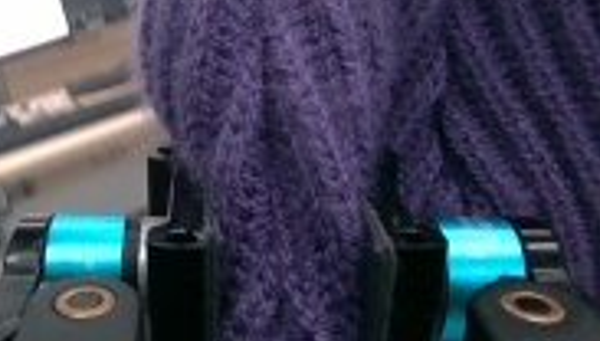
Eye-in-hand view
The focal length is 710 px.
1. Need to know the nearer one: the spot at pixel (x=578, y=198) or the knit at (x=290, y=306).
The knit at (x=290, y=306).
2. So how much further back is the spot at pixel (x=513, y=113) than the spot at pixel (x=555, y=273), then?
1.0 in.
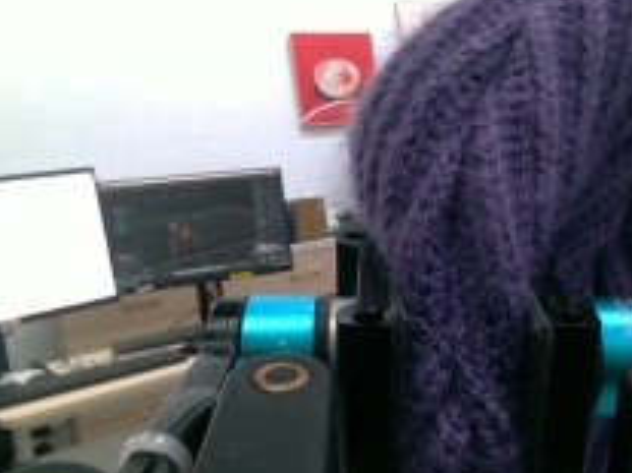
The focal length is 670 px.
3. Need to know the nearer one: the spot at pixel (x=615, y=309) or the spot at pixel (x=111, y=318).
The spot at pixel (x=615, y=309).
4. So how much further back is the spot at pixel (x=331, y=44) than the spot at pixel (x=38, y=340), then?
39.9 in.
